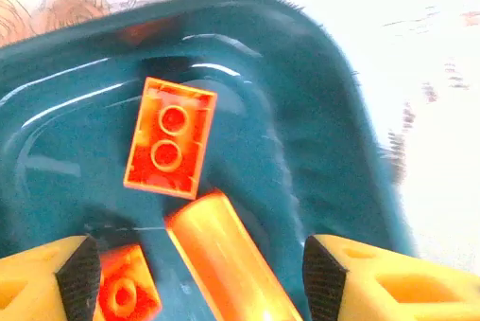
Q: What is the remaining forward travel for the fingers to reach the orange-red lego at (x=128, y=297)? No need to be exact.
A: 4 centimeters
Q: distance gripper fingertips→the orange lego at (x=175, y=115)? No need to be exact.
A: 8 centimeters
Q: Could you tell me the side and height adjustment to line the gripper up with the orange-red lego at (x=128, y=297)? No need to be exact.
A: Left: 3 centimeters / down: 7 centimeters
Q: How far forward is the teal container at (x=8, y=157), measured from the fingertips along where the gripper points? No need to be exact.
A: 7 centimeters
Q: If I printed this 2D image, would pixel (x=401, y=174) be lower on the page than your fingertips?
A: No
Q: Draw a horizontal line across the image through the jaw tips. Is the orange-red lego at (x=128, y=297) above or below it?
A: Below
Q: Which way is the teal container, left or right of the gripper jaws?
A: Left
